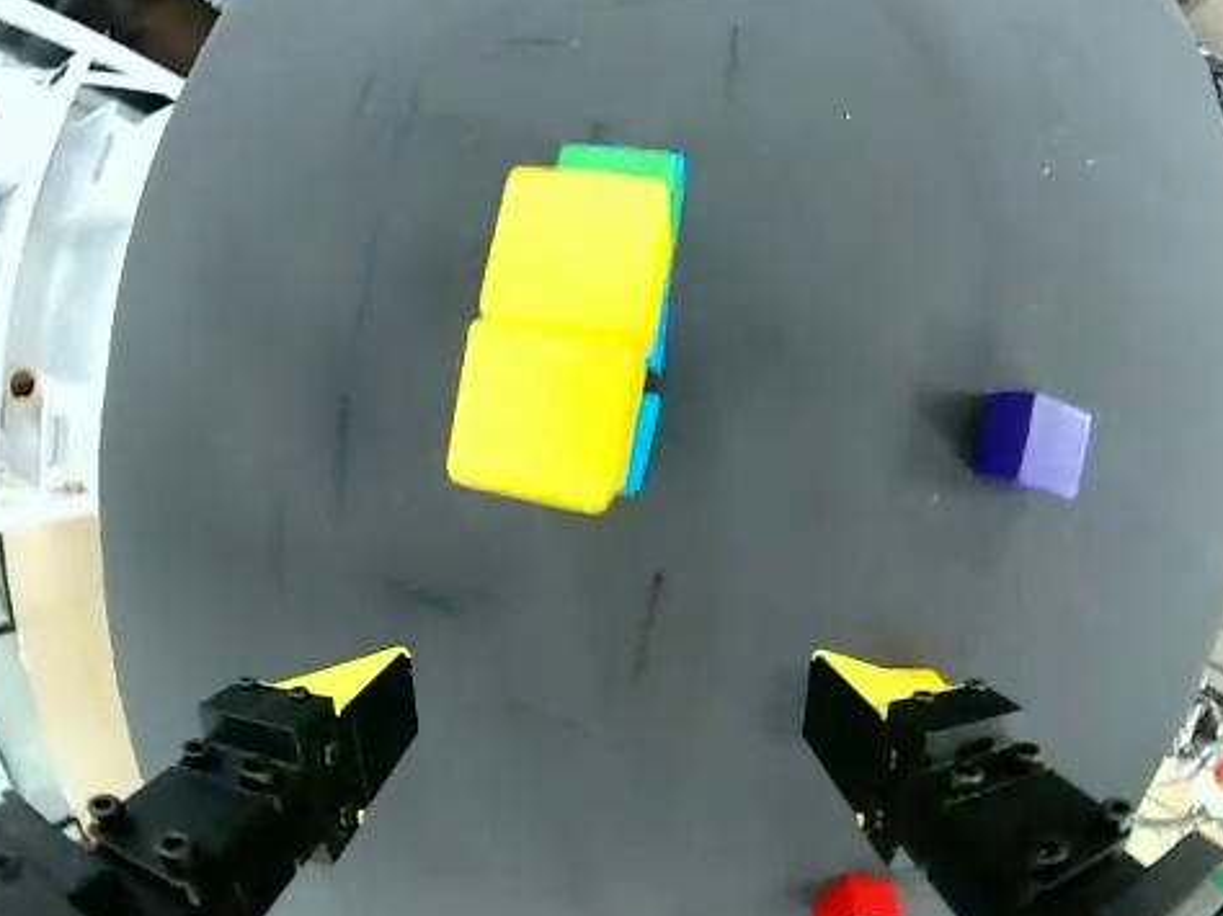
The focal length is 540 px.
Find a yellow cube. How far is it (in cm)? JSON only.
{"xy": [545, 398], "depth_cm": 9.4}
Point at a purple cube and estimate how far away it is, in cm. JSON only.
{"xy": [1033, 437], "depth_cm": 13.2}
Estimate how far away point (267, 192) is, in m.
0.20
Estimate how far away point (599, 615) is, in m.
0.19
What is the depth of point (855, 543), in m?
0.17
